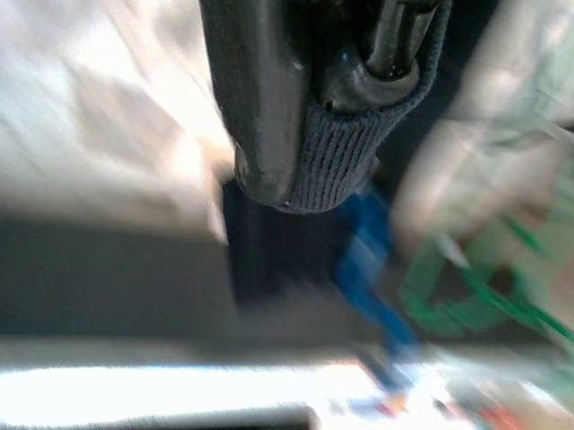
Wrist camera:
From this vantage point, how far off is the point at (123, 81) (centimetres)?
89.8 cm

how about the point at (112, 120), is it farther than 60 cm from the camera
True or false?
True

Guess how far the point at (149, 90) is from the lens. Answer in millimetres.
921 mm

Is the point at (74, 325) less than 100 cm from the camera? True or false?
True

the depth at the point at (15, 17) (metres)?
0.793 m

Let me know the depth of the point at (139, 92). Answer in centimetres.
92.5 cm

